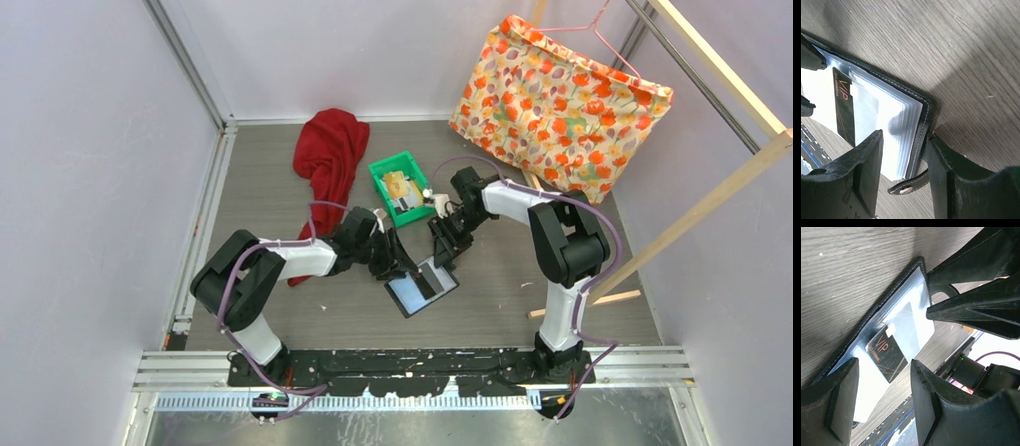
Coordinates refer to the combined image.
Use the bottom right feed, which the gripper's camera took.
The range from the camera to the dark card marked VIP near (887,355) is 17.8 cm.
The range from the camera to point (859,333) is 14.3 cm.
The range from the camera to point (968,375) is 44.9 cm.
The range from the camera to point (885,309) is 15.0 cm.
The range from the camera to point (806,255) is 9.0 cm.
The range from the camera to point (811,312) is 10.7 cm.
